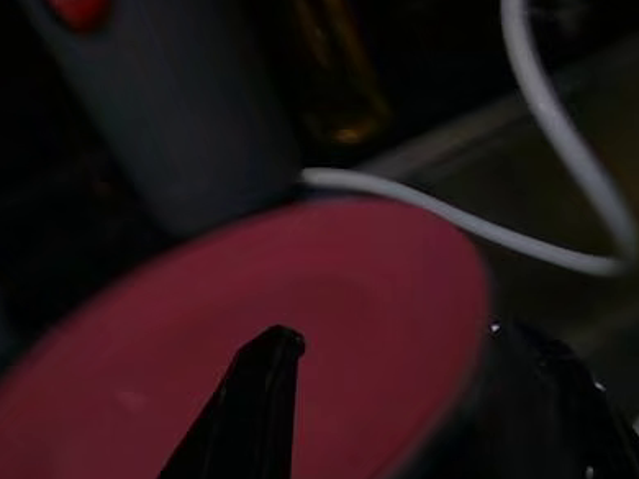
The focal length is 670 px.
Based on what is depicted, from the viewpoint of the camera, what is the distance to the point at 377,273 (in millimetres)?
277

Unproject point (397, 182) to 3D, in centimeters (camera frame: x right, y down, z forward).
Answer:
(5.2, -3.8, 44.5)

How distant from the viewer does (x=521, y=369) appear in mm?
92

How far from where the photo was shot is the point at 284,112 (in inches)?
17.51

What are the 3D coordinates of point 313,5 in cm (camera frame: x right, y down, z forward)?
(-0.4, -15.4, 44.6)

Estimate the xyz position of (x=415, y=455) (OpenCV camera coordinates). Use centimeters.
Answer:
(2.4, 5.4, 16.7)

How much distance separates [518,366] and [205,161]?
33.6 cm

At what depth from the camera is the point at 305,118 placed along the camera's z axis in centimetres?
49.6

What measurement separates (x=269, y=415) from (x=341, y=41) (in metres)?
0.409

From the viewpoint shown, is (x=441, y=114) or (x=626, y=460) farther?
(x=441, y=114)

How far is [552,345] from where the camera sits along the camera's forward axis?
0.089 m

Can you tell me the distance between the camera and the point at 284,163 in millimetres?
437

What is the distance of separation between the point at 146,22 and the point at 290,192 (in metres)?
0.137

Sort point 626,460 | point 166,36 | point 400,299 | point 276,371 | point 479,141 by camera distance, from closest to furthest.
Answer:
point 626,460 < point 276,371 < point 400,299 < point 166,36 < point 479,141

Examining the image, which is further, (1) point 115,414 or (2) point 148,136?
(2) point 148,136

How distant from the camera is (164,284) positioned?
34.7 cm

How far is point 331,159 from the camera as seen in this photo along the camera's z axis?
0.476 metres

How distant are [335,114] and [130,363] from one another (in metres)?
0.243

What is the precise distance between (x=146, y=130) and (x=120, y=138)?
2.2cm

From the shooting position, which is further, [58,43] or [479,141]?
[479,141]

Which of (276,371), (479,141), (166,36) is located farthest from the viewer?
(479,141)

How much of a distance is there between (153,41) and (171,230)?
4.92 inches

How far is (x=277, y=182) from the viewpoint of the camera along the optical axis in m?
0.433
